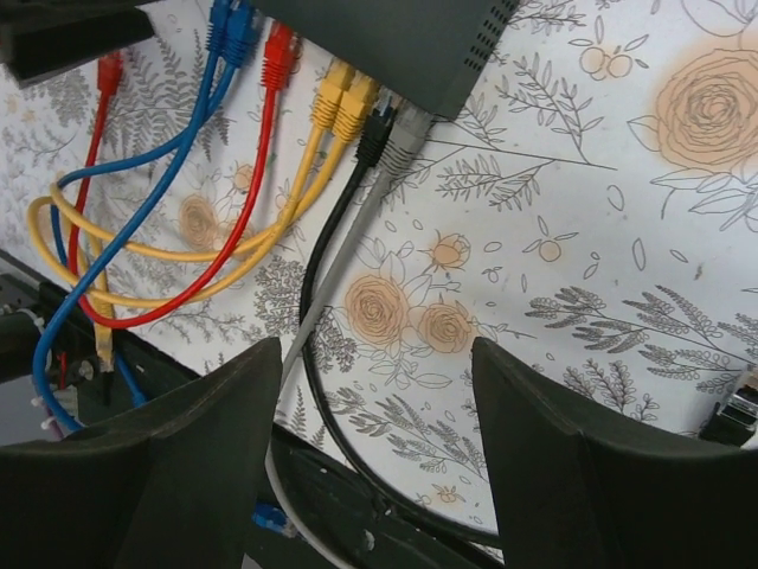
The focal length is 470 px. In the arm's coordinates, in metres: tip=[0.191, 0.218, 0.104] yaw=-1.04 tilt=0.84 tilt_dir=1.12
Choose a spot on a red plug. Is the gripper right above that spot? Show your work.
Red plug: pixel (282, 42)
Spot straight below the gripper: (475, 296)
Error right in the picture ≈ -0.100 m
Error up in the picture ≈ 0.124 m
Picture right, in the arm's axes = (cos(yaw), sin(yaw)) = (cos(-1.04), sin(-1.04)) = (0.506, -0.862)
Picture up, in the arm's axes = (-sin(yaw), cos(yaw)) = (0.862, 0.506)
Move = error right × picture right + error up × picture up = -0.100 × (0.506, -0.862) + 0.124 × (0.862, 0.506) = (0.056, 0.149) m
Goal = tip + move = (0.191, 0.218) + (0.056, 0.149) = (0.247, 0.367) m
Distance to move = √(0.056² + 0.149²) = 0.159 m
Lined up (within 0.02 m)? 0.159 ≥ 0.02, so no
